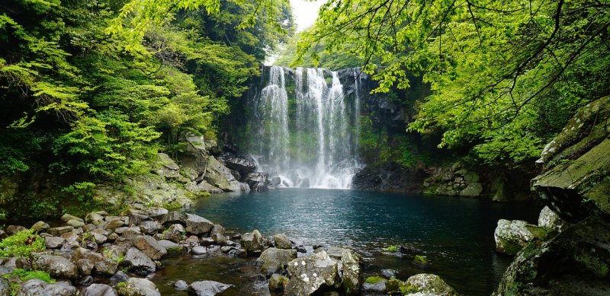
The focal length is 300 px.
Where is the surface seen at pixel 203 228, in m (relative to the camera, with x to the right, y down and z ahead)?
(-3.65, 2.92, 10.75)

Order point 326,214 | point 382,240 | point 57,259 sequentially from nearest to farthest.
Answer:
point 57,259 < point 382,240 < point 326,214

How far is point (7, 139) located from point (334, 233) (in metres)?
12.8

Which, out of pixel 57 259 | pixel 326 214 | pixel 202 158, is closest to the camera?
pixel 57 259

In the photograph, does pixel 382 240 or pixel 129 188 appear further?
pixel 129 188

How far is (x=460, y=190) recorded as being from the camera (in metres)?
25.4

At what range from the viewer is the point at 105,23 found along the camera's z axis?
12711 mm

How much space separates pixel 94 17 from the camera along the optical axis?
480 inches

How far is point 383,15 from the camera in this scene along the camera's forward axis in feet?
12.0

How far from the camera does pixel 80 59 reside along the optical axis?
41.5ft

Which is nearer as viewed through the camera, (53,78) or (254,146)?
(53,78)

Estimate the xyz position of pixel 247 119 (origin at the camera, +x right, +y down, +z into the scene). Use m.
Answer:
(-6.88, -3.46, 35.50)

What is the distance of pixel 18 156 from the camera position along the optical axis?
10977mm

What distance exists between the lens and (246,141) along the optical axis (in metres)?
35.6

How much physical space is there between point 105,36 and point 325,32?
1304 cm

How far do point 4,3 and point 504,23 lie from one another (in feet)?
50.7

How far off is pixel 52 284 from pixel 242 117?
3104cm

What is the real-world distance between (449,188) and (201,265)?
24.0 meters

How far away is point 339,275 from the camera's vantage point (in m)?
6.53

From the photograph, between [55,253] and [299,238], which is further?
[299,238]

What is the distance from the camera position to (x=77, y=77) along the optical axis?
37.7ft

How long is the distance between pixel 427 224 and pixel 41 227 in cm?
1455

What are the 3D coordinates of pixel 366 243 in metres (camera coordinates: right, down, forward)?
(2.16, 3.39, 10.48)
